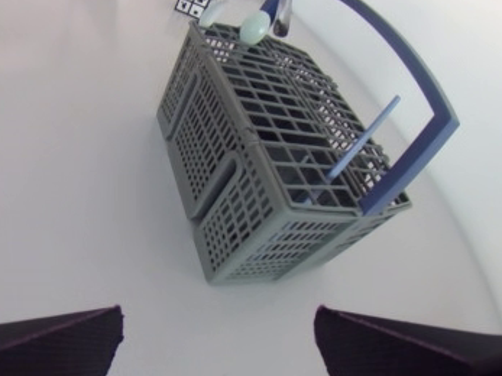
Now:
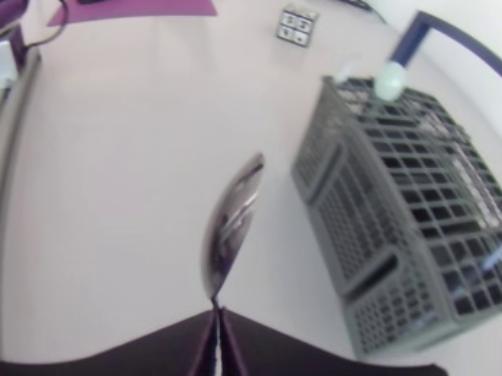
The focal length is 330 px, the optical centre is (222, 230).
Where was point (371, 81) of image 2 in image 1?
[238, 28]
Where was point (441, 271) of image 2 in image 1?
[276, 164]
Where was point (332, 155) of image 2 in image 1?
[189, 87]
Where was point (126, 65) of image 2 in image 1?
[27, 21]
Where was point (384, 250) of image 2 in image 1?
[225, 159]
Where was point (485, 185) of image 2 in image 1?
[342, 118]
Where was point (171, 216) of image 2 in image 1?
[37, 142]
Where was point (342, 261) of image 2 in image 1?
[192, 184]
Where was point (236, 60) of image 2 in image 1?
[129, 23]
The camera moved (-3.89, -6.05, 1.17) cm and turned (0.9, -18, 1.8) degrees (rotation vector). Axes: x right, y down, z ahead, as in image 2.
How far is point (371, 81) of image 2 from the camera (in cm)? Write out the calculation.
Match in image 1: (238, 28)
Lens distortion: too large to triangulate
Depth: about 25.4 cm
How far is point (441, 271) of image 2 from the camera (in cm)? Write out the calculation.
Match in image 1: (276, 164)
Lens distortion: too large to triangulate
Depth: about 15.8 cm
